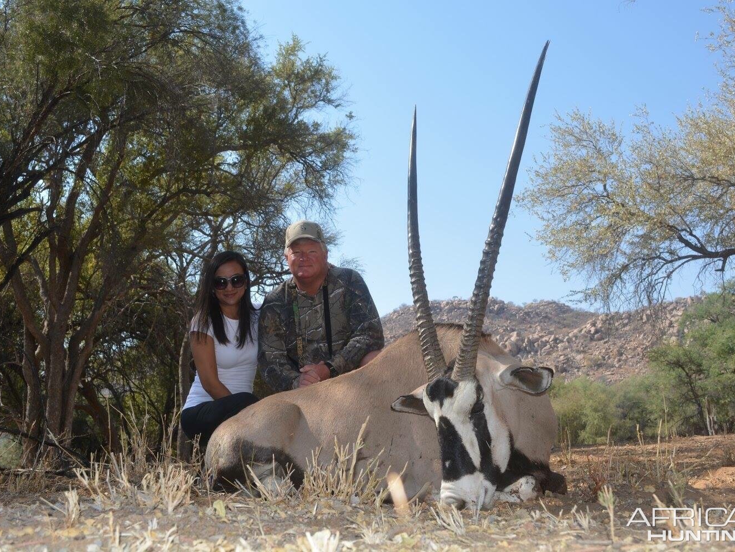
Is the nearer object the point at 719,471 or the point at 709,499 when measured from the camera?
the point at 709,499

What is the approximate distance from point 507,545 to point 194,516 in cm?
134

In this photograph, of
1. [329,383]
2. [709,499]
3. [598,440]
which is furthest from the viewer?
[598,440]

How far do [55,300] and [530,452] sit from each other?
9403mm

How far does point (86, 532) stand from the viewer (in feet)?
8.76

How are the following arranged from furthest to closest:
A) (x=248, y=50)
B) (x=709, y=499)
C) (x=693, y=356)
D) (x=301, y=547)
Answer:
(x=693, y=356) > (x=248, y=50) > (x=709, y=499) > (x=301, y=547)

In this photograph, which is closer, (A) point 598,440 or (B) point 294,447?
(B) point 294,447

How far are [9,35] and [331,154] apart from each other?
605 centimetres

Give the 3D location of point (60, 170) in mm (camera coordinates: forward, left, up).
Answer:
(9494, 3954, 1362)

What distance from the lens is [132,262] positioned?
1143cm

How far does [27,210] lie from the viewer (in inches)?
280

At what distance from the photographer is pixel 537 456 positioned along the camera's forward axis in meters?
4.24

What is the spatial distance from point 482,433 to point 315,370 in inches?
68.1

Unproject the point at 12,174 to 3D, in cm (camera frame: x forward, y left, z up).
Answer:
(824, 396, 113)

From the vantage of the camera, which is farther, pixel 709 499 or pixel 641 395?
pixel 641 395

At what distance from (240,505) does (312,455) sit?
819 millimetres

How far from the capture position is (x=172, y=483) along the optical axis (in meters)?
3.46

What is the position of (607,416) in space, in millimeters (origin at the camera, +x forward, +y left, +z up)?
(18969, -6267, -3667)

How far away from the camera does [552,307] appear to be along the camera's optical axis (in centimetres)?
4007

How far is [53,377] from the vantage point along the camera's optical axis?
442 inches

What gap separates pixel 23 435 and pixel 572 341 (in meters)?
31.8

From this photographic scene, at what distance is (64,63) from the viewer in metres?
9.15

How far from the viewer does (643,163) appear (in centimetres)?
1403
